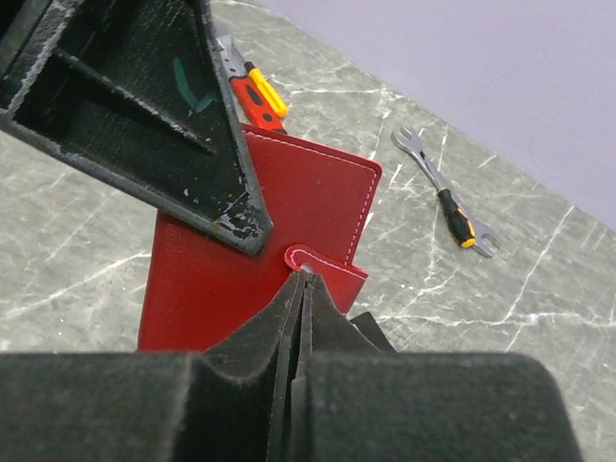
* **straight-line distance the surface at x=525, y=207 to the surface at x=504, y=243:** 10.1 cm
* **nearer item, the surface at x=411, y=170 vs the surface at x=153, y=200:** the surface at x=153, y=200
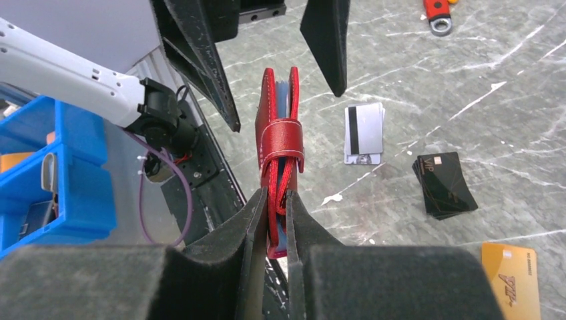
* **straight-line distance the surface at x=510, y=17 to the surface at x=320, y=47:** 42.2 cm
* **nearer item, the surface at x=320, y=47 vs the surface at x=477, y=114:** the surface at x=320, y=47
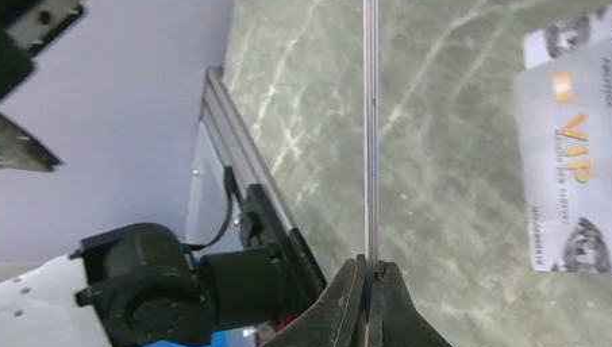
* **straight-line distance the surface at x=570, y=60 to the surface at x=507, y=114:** 4.3 cm
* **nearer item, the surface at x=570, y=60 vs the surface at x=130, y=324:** the surface at x=570, y=60
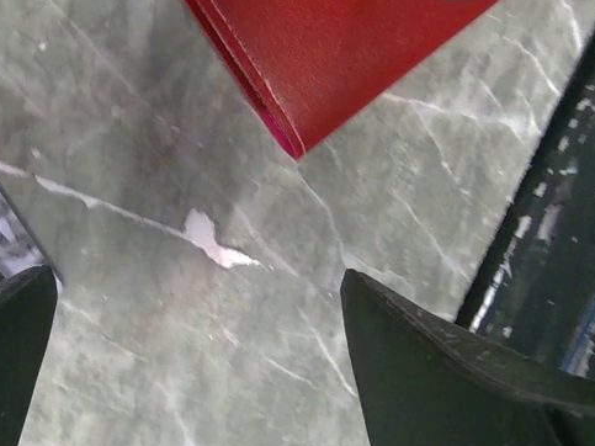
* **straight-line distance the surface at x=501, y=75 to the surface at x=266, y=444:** 18.8 cm
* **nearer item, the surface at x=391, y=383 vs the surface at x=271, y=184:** the surface at x=391, y=383
